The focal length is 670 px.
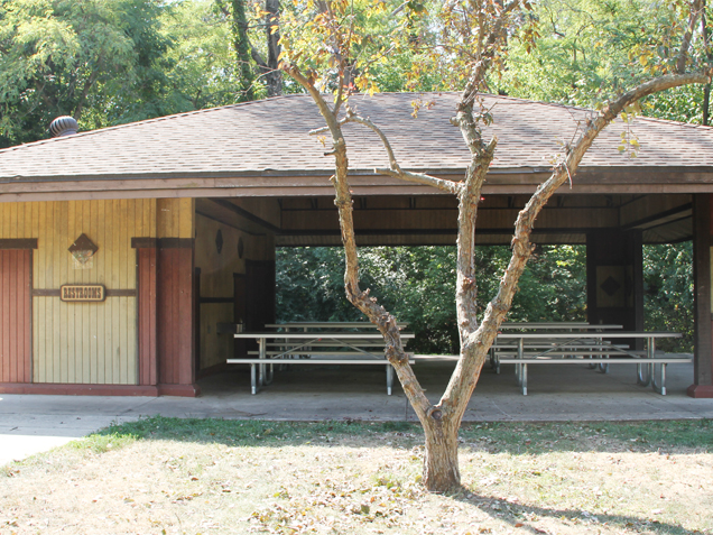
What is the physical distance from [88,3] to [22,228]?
41.5ft

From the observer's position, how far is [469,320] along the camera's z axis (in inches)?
168

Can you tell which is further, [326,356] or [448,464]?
[326,356]

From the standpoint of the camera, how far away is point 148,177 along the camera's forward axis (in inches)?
272

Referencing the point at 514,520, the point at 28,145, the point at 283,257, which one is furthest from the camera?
the point at 283,257

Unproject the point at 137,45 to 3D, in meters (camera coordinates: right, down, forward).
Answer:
(-6.21, -6.29, 18.94)

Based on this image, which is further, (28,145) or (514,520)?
(28,145)

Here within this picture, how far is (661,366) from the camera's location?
26.7 ft

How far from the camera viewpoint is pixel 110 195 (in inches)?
277

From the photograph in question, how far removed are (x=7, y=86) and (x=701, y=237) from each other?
55.5ft

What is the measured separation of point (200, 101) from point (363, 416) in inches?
707

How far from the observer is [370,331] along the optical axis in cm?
1257

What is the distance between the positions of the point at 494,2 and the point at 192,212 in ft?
14.6

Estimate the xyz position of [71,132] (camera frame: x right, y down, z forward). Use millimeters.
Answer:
(-4593, -2165, 10743)

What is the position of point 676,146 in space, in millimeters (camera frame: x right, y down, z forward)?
(3764, -1424, 7926)

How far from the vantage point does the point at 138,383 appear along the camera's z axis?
7818 mm

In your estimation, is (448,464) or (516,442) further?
(516,442)

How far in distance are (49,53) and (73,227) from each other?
36.4 ft

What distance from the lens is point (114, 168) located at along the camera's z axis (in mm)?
7208

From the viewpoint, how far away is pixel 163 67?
788 inches

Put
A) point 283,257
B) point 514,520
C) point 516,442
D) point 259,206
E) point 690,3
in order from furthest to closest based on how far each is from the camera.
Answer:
point 283,257, point 259,206, point 516,442, point 690,3, point 514,520

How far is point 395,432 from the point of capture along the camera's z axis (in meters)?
5.96

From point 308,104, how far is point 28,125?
485 inches
